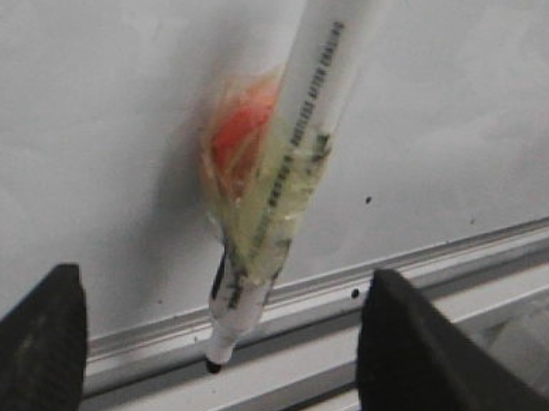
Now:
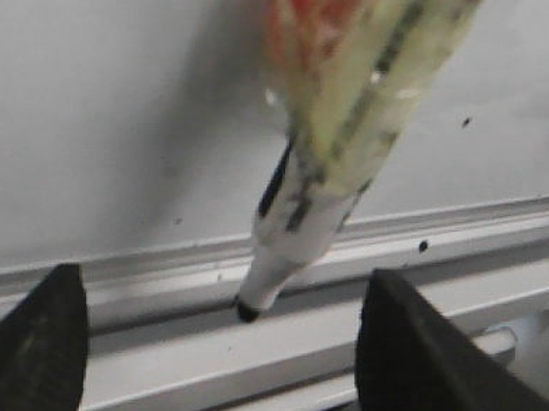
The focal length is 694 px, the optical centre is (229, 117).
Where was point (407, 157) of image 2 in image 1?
[327, 232]
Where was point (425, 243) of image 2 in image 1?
[356, 291]
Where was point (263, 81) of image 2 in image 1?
[205, 207]
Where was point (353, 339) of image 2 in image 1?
[321, 369]
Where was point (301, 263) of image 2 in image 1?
[242, 329]
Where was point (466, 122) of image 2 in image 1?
[368, 199]
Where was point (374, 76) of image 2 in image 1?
[268, 208]
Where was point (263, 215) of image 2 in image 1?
[214, 297]
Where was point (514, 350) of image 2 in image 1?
hidden
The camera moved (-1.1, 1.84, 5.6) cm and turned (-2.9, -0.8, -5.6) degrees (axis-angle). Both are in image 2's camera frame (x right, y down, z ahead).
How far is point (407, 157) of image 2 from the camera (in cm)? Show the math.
In image 1: (327, 232)
Lens distortion: small
With the camera's turn undone = (327, 232) rotated by (2.9, 0.8, 5.6) degrees = (326, 206)
Disparity in x = 326 - 407 = -81 px
Pixels from centre = 326 - 229 = 97 px
Depth = (focal length * move right - pixels from centre * move ahead) / disparity = (694 * (-1.1) - 97 * 5.6) / (-81) = (-763.4 - 543.2) / (-81) = -1306.6 / (-81) = 16.1 cm
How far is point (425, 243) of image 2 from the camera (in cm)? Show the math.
In image 1: (356, 291)
Lens distortion: small
With the camera's turn undone = (356, 291) rotated by (2.9, 0.8, 5.6) degrees = (349, 266)
Disparity in x = 349 - 425 = -76 px
Pixels from centre = 349 - 229 = 120 px
Depth = (focal length * move right - pixels from centre * move ahead) / disparity = (694 * (-1.1) - 120 * 5.6) / (-76) = (-763.4 - 672) / (-76) = -1435.4 / (-76) = 18.9 cm
